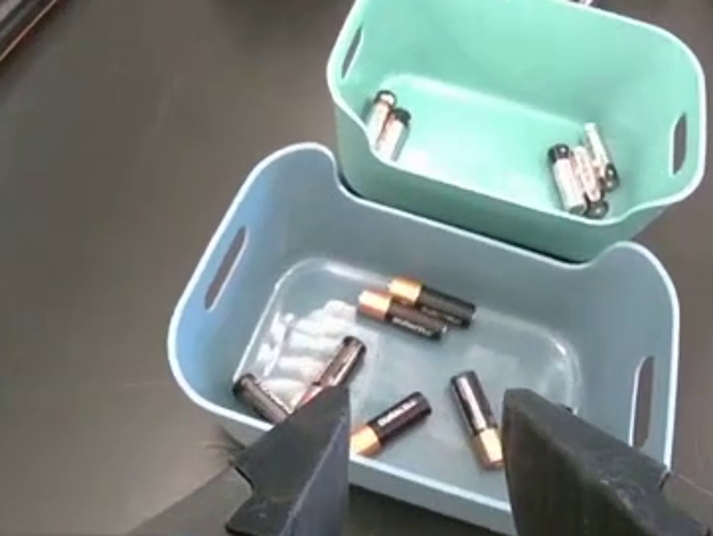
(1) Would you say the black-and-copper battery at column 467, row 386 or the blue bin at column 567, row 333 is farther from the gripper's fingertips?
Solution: The blue bin
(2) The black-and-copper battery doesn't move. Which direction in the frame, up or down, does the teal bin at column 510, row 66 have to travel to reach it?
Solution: Down
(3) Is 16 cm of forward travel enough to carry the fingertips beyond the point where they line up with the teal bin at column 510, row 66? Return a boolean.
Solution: False
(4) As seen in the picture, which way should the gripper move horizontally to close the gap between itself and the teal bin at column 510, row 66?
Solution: Right
